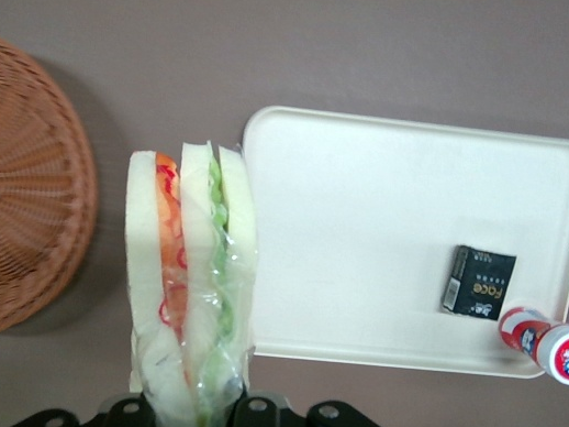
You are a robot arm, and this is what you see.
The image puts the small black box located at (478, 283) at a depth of 446 mm.
